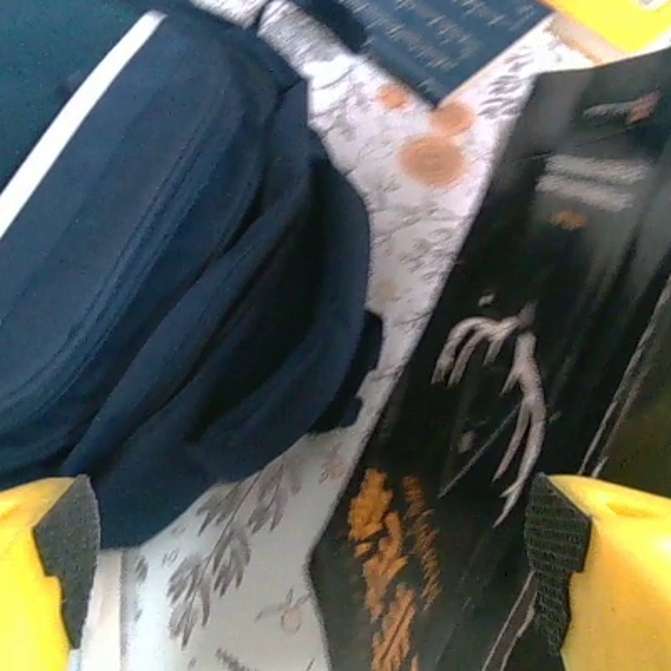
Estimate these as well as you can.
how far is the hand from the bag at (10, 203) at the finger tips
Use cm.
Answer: About 23 centimeters from the bag at (10, 203).
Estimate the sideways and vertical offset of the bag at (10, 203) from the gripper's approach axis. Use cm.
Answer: Move 12 centimeters to the left and 2 centimeters down.
